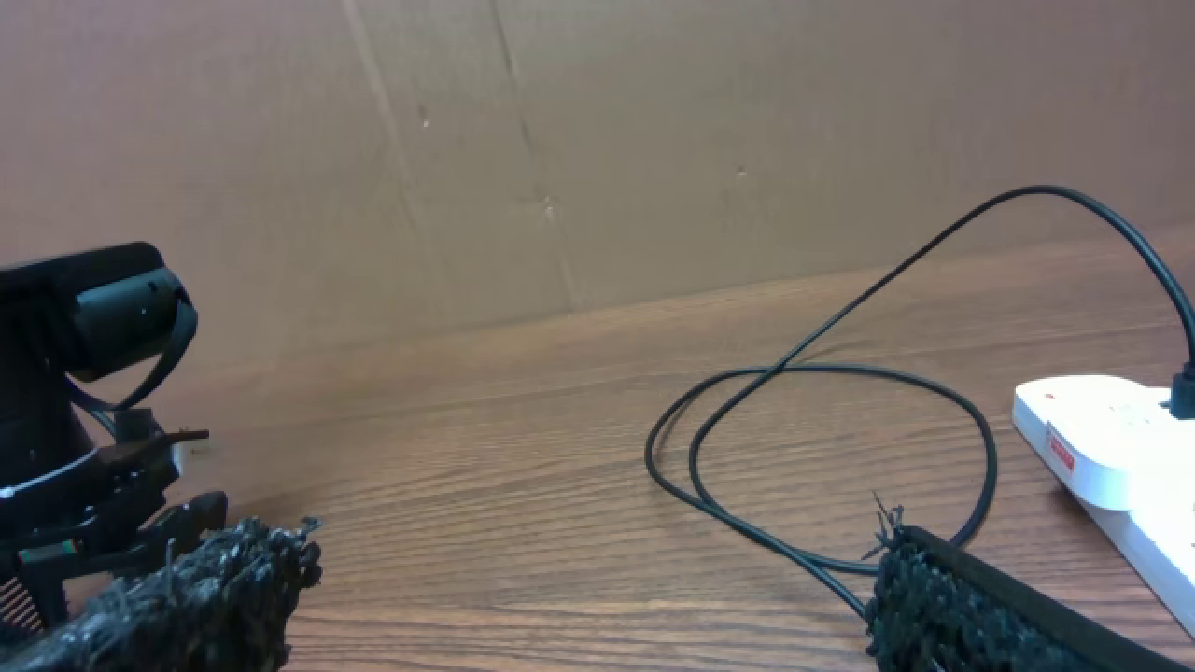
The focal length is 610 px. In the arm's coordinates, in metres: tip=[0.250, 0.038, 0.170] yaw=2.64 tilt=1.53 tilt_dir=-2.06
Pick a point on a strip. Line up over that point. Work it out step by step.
Strip: pixel (1104, 439)
Where the gripper would land: below the picture
Offset right in the picture ≈ 0.198 m
Offset up in the picture ≈ 0.148 m
Picture right, in the arm's axes = (cos(yaw), sin(yaw)) = (cos(2.64), sin(2.64)) = (-0.877, 0.481)
Picture up, in the arm's axes = (-sin(yaw), cos(yaw)) = (-0.481, -0.877)
Move = offset right · picture right + offset up · picture up = 0.198 · (-0.877, 0.481) + 0.148 · (-0.481, -0.877) = (-0.245, -0.035) m
Goal = tip + move = (0.250, 0.038) + (-0.245, -0.035) = (0.005, 0.003) m
Length of the move = √((-0.245)² + (-0.035)²) = 0.247 m
Lined up already (within 0.02 m)? 0.247 ≥ 0.02, so no
